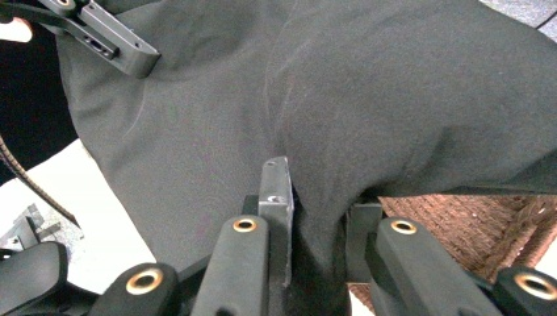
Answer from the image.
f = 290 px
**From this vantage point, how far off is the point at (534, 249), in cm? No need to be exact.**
24 centimeters

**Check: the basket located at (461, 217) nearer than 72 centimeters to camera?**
yes

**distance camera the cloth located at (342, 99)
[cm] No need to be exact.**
8 centimeters

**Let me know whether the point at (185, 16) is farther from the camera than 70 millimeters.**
yes

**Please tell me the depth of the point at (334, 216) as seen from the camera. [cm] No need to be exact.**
8 centimeters

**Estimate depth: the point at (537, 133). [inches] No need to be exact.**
3 inches

